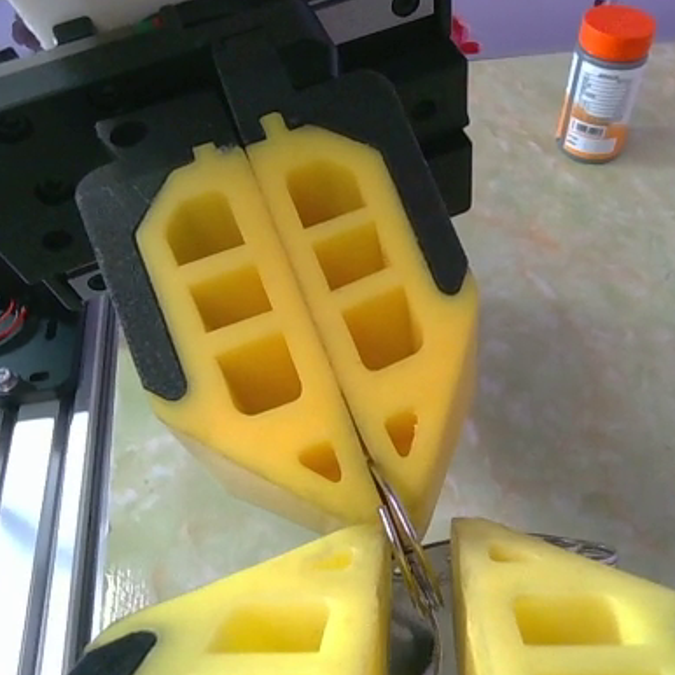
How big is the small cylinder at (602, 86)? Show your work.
Physical span ≈ 11.7 cm
Endpoints: (584, 162), (623, 6)
Span in the image = √((623 − 584)² + (162 − 6)²) = 161 px
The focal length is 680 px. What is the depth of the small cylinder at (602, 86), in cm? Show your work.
Distance from the camera = focal length × physical span / span in the image = 680 × 11.7 / 161 = 49.4 cm
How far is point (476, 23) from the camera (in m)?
0.731
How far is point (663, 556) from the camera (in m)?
0.329
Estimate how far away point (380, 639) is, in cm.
7.1
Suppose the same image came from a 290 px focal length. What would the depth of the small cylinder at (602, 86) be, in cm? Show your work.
Distance from the camera = focal length × physical span / span in the image = 290 × 11.7 / 161 = 21.1 cm
